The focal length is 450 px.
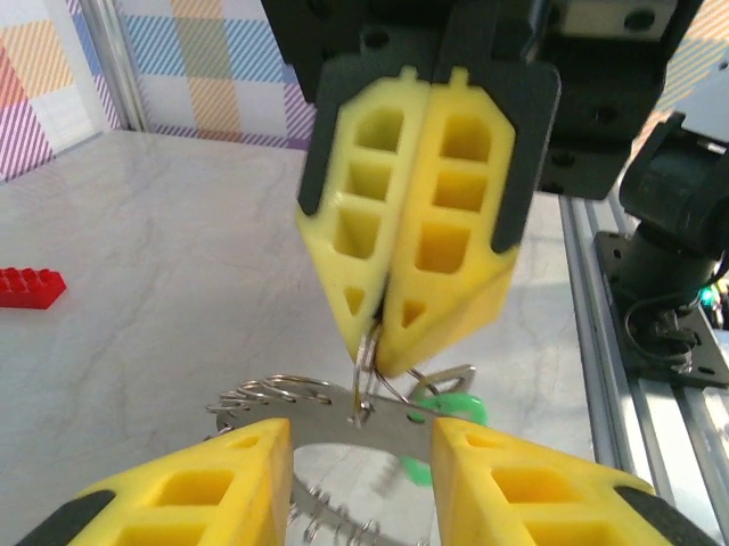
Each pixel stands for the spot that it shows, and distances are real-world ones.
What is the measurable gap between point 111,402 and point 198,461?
0.955ft

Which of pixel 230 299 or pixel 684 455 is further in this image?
pixel 230 299

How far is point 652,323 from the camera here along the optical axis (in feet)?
1.170

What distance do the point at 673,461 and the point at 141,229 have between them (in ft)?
1.714

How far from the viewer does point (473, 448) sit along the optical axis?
0.075m

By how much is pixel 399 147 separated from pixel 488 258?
3.1cm

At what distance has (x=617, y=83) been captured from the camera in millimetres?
113

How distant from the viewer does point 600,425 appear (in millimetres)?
301

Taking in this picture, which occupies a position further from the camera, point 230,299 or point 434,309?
point 230,299

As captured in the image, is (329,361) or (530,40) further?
(329,361)

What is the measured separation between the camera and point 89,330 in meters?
0.371

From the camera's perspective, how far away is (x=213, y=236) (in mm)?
487

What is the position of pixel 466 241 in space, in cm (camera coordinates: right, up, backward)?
(2.3, 0.7, -9.4)

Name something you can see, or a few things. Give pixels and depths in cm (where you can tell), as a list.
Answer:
- plate [330,423]: 10.7 cm
- green-headed key [456,407]

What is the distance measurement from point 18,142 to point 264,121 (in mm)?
353

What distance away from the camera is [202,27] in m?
0.692

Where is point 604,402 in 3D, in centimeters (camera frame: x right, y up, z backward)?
(17.6, -9.1, -31.7)

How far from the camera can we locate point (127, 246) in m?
0.472
